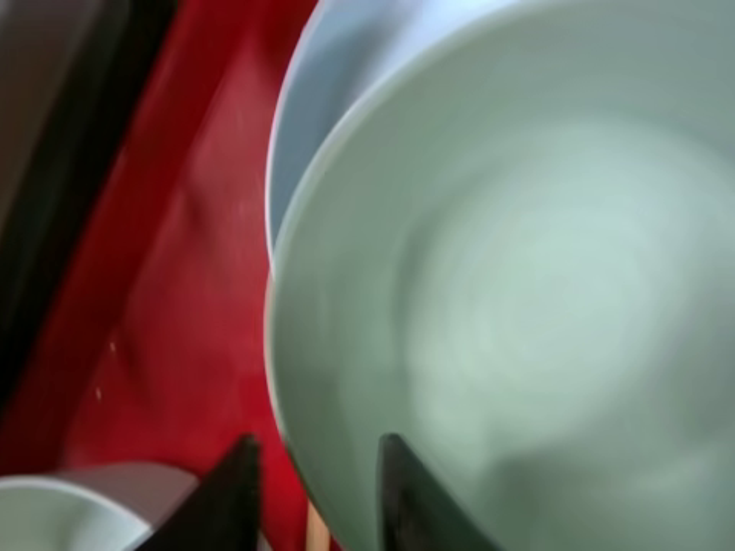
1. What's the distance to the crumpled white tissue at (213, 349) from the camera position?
Not in view.
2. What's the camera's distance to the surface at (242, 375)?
Around 5.9 inches.
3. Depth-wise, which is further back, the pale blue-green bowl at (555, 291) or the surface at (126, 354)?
The surface at (126, 354).
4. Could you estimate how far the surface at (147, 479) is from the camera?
Around 5.5 inches.
